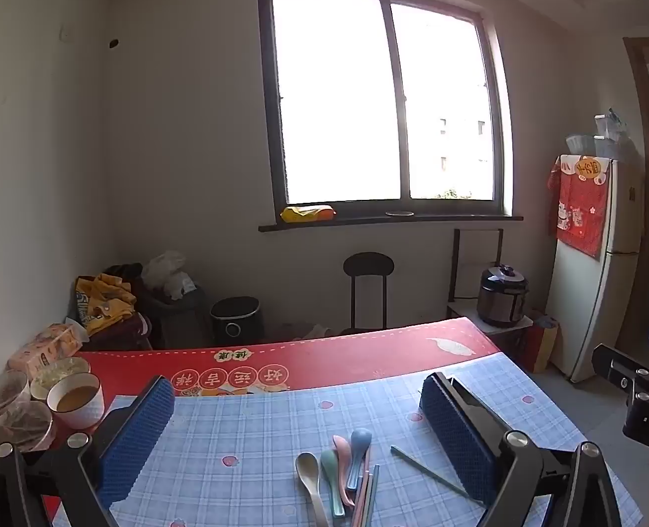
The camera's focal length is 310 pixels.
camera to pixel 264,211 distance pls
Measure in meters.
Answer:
~1.387 m
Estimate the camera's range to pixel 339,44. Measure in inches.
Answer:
~52.8 in
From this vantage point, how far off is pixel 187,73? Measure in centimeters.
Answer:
~115.4 cm
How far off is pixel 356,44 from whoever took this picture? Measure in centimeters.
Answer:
~135.3 cm
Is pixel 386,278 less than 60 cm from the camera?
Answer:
no
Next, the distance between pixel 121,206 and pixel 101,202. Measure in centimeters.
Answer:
~11.1 cm
